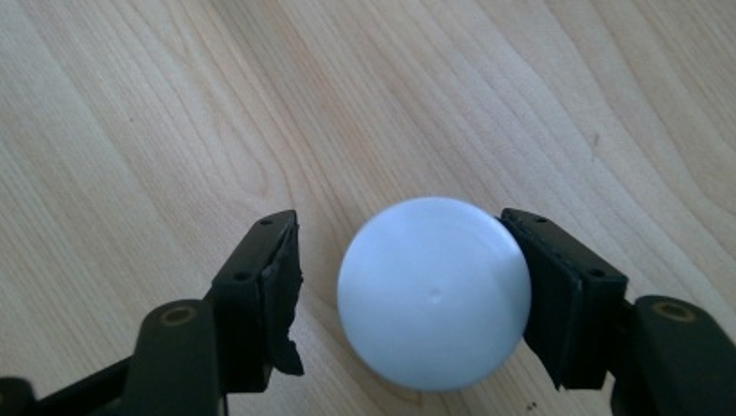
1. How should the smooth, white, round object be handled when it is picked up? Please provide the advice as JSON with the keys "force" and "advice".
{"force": "gentle", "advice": "Centre the object and hold it evenly on opposite sides so that it does not slip."}
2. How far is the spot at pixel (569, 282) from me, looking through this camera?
In this image, the depth of the spot at pixel (569, 282) is roughly 0.070 m.
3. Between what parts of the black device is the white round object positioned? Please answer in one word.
Jaws
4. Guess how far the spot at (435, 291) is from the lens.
In camera coordinates, the spot at (435, 291) has a depth of 0.090 m.
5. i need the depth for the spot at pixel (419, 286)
Seen from the camera, the spot at pixel (419, 286) lies at a depth of 0.090 m.
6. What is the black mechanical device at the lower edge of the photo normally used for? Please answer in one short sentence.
It is normally used for grasping and holding objects.
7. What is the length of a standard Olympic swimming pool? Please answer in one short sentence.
A standard Olympic swimming pool is 50 metres long.
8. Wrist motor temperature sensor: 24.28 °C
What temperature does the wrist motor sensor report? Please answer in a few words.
24.28 °C
